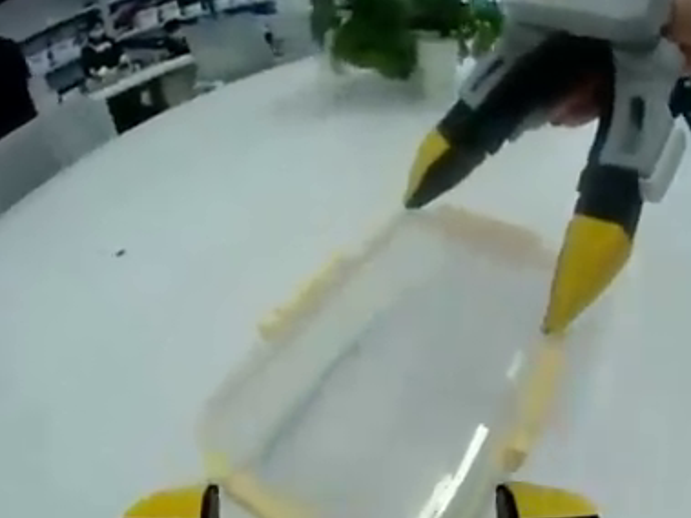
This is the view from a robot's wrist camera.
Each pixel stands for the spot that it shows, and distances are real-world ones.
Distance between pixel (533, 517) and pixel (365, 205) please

0.315 meters

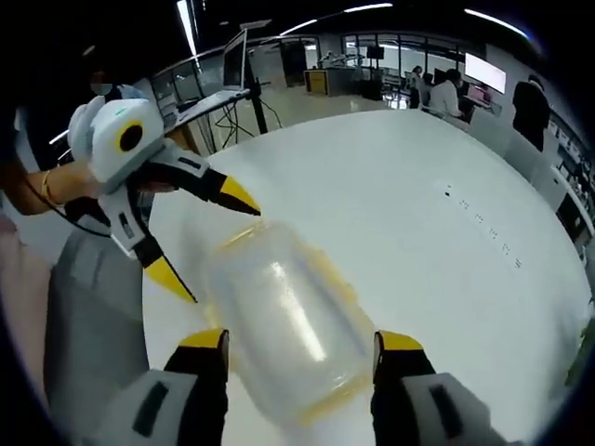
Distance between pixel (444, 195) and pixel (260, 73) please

5.660 meters

